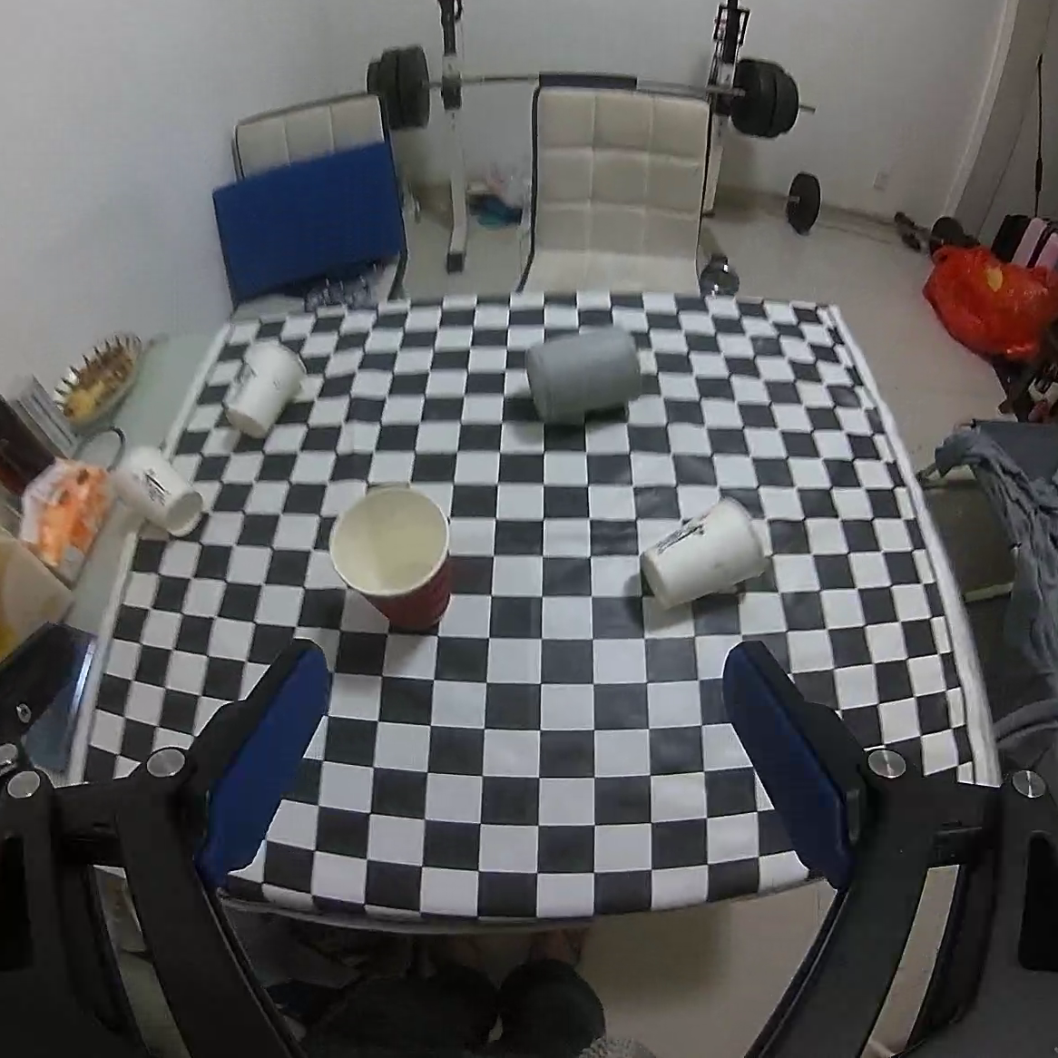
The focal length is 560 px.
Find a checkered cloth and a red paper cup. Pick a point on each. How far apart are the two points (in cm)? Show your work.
Checkered cloth: pixel (545, 757), depth ~ 40.9 cm
Red paper cup: pixel (389, 543), depth ~ 40.8 cm
Offset in the image plane ~ 20.7 cm
Depth offset = 40.9 - 40.8 = 0.1 cm
Total distance = sqrt(offset in the image plane**2 + depth offset**2) = sqrt(20.7**2 + 0.1**2) = 20.7 cm
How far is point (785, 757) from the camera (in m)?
0.086
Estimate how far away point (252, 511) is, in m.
0.541
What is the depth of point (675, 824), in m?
0.373
